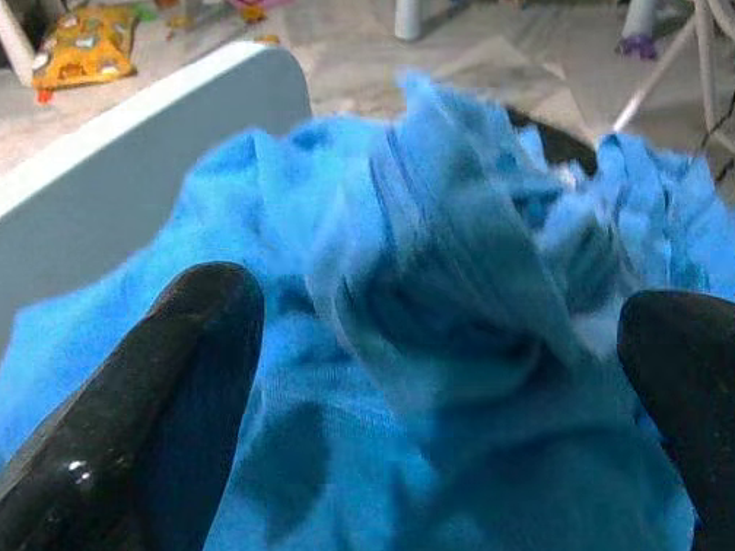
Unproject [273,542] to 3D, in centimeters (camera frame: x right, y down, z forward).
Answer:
(-2.1, 6.0, 13.5)

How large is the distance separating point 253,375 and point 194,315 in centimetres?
2.7

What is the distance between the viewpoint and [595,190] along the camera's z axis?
0.850 feet

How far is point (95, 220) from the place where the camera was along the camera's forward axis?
0.311m

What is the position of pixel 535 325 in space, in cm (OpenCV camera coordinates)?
(3.5, 1.0, 11.9)

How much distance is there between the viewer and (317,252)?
127 millimetres

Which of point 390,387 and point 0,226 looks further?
point 0,226

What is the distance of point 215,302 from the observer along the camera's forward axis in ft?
0.279

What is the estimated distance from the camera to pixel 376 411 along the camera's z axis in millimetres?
133

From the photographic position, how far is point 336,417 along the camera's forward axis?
135 millimetres

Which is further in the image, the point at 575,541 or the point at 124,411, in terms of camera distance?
the point at 575,541

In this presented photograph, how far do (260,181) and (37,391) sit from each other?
83 millimetres

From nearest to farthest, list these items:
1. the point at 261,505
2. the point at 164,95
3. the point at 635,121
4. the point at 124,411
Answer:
the point at 124,411 < the point at 261,505 < the point at 164,95 < the point at 635,121

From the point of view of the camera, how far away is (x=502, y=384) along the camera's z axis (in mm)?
124

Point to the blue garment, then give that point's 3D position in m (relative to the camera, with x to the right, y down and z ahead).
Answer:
(451, 290), at (0.016, 0.003, 0.113)

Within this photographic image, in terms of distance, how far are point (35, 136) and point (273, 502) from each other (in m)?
1.446

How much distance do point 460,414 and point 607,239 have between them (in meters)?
0.063

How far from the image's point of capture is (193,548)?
2.92 inches
